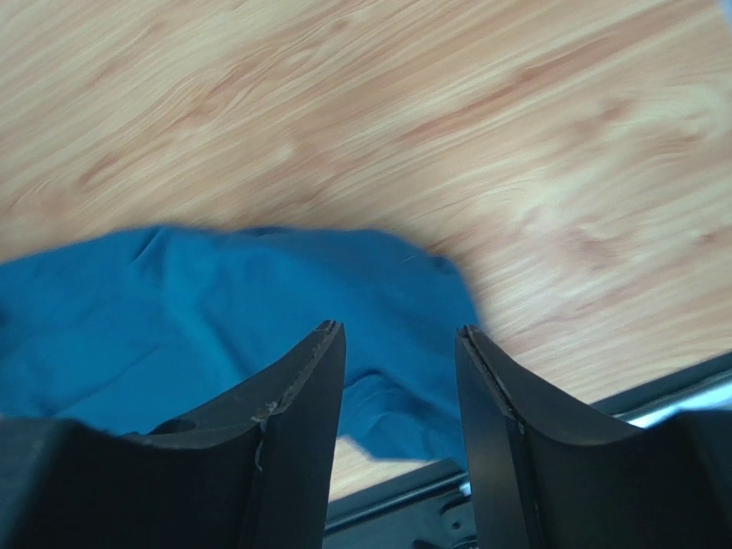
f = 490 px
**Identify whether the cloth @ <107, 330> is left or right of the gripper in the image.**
Left.

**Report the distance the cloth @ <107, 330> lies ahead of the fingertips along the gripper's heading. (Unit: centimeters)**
~16.9 centimeters.

